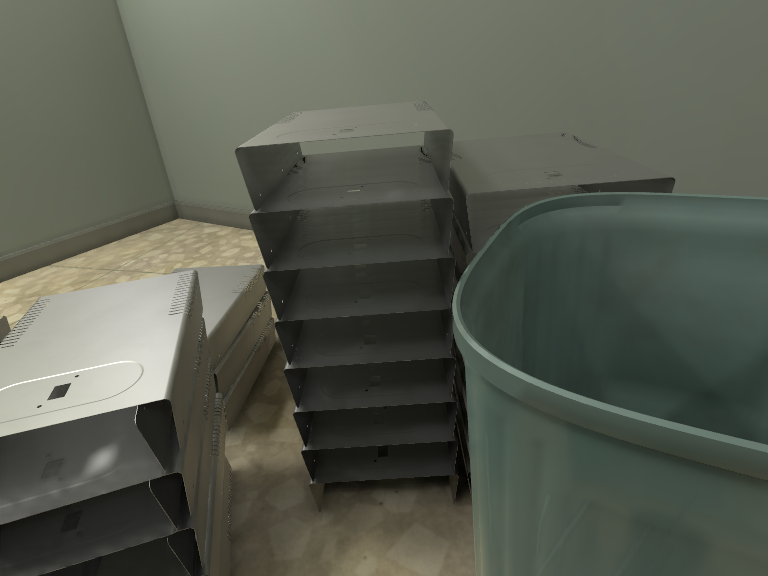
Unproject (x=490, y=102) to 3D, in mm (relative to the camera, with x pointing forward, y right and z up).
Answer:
(1433, 330, 575)

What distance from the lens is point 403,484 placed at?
34.22 inches

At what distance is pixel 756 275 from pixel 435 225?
39.7 cm

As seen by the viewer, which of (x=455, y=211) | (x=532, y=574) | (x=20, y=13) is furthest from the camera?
(x=20, y=13)

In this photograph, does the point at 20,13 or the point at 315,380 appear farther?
the point at 20,13

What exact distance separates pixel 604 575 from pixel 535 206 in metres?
0.351

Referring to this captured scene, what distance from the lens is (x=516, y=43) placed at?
132.5cm

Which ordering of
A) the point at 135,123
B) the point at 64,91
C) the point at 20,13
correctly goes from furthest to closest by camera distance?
the point at 135,123
the point at 64,91
the point at 20,13

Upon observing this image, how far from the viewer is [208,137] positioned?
2.201m

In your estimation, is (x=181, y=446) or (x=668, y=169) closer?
(x=181, y=446)

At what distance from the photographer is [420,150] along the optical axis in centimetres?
85.1

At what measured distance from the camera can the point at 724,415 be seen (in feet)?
1.849

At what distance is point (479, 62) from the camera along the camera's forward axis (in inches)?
55.14

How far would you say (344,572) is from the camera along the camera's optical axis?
2.394 ft

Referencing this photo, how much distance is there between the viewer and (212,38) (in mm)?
1928

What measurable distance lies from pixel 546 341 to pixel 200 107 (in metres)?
2.088

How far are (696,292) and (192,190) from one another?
7.929 ft

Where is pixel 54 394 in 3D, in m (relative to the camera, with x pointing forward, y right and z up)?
(0.664, -0.474, -0.153)

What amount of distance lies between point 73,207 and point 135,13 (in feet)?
3.061

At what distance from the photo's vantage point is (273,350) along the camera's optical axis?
4.313ft

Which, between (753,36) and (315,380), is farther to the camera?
(753,36)

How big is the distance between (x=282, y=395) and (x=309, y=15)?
133.2 centimetres

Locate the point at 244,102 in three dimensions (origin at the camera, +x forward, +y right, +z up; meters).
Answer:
(1.983, -0.599, 0.796)
